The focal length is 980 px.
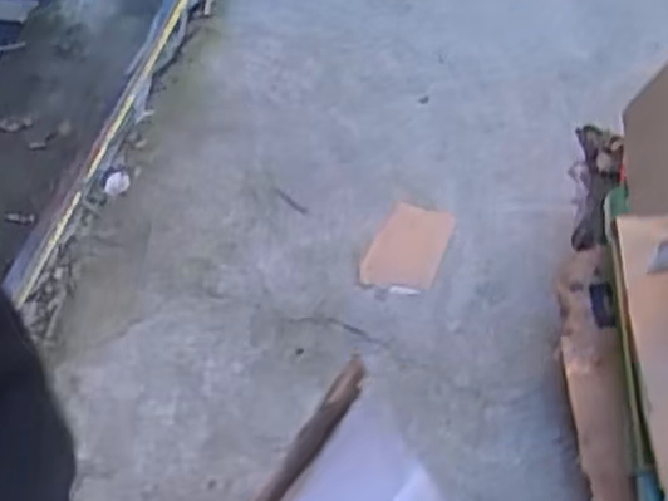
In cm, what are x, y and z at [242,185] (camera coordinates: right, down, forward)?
(-12.6, -9.1, 137.7)

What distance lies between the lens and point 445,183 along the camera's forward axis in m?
1.340

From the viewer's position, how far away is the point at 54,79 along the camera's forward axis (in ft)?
5.096

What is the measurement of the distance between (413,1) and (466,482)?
80.2 cm

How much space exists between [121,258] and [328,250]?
0.901 feet

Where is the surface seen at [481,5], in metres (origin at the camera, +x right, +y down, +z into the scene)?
(0.234, -0.388, 1.541)

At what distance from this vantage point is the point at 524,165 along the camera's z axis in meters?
1.338

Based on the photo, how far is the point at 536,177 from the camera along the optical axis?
1310 millimetres

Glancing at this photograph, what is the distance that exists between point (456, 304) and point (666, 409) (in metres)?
0.410

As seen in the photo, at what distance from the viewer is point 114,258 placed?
1.322 metres

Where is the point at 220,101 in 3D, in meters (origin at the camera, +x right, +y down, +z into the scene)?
(-0.168, -0.223, 1.479)

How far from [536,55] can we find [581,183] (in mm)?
354

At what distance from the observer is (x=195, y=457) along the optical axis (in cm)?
113.2

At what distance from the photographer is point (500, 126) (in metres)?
1.402

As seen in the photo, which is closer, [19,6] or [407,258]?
[407,258]

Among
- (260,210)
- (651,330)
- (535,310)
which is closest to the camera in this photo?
(651,330)

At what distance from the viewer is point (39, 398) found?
13.18 inches

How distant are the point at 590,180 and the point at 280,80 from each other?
0.516 m

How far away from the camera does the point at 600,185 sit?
118.7 centimetres

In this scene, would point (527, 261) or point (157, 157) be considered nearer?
point (527, 261)

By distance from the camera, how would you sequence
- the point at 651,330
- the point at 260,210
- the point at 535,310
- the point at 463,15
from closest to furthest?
the point at 651,330 → the point at 535,310 → the point at 260,210 → the point at 463,15

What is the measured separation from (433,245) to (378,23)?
439 mm

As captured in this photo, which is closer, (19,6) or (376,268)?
(376,268)
